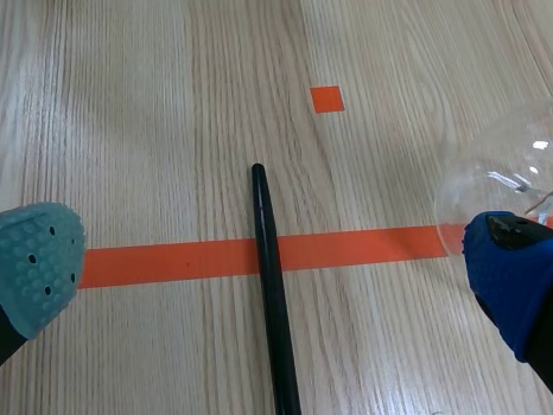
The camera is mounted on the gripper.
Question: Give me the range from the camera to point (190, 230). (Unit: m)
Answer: 0.250 m.

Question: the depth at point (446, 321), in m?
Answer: 0.243 m.

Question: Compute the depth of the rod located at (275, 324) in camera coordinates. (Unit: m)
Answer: 0.231 m.

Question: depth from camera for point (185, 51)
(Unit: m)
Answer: 0.299 m.

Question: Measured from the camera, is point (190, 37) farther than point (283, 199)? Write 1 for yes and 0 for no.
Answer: 1

